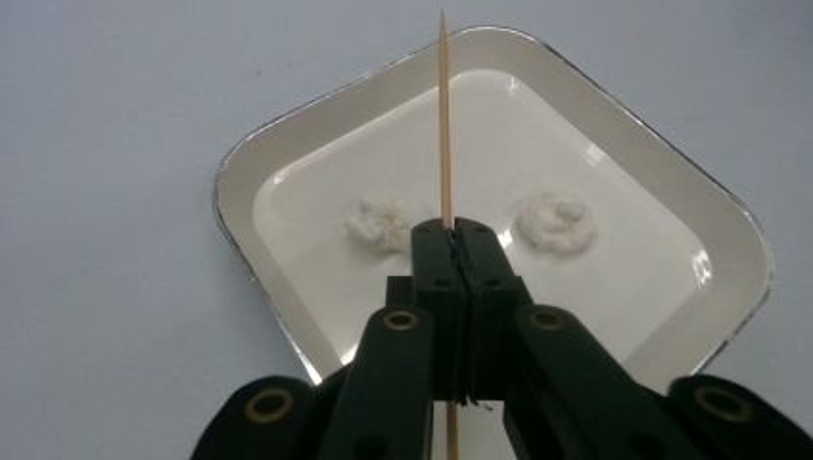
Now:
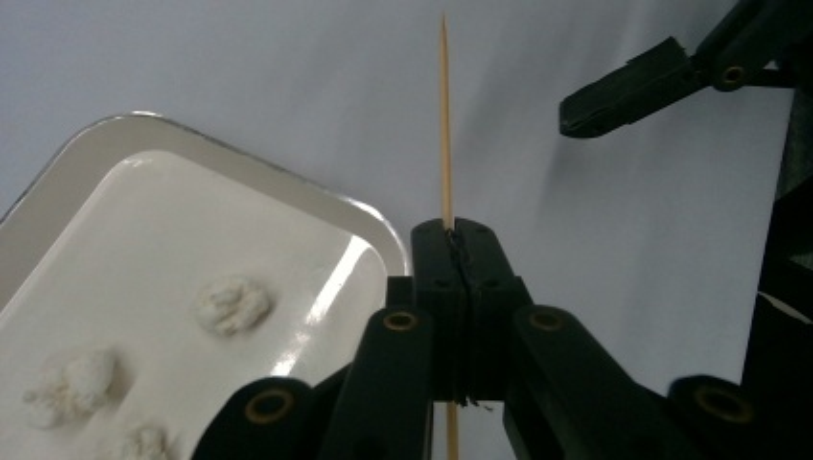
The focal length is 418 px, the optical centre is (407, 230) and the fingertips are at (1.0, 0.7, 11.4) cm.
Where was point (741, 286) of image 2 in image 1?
out of view
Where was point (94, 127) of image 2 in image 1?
[475, 29]
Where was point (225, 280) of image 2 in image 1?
[570, 196]
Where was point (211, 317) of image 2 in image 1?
[548, 222]
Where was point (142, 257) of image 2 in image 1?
[474, 150]
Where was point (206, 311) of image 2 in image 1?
[544, 214]
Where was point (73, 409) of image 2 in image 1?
[390, 239]
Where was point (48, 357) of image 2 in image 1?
[381, 188]
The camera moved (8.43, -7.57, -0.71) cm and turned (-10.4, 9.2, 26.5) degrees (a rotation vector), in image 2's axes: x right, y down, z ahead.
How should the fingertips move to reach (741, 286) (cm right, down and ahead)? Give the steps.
Match in image 1: out of view, so can't triangulate
Depth by eye ~ 17.0 cm
Right of the camera ~ 13.8 cm
Down from the camera ~ 2.3 cm
From the fingertips = (right, down, depth) - fingertips = (13.8, 2.3, 17.0) - (1.0, 0.7, 11.4) = (12.8, 1.6, 5.6) cm
Between the fingers? no
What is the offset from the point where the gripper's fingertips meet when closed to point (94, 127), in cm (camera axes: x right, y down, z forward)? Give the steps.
Match in image 1: (475, 29)
Lens distortion: small
Without the rotation = (475, 29) rotated by (10.4, -9.2, -26.5) degrees = (286, -68)
Disparity in y = -68 - 127 = -195 px
Pixels from centre = -68 - 230 = -298 px
Depth = (focal length * move down - pixels from centre * move ahead) / disparity = (418 * (-7.57) - (-298) * (-0.71)) / (-195) = (-3164.26 - 211.58) / (-195) = -3375.84 / (-195) = 17.3 cm
Right of the camera ~ -13.1 cm
Down from the camera ~ -4.3 cm
From the fingertips = (right, down, depth) - fingertips = (-13.1, -4.3, 17.3) - (1.0, 0.7, 11.4) = (-14.1, -5.0, 5.9) cm
Between the fingers? no
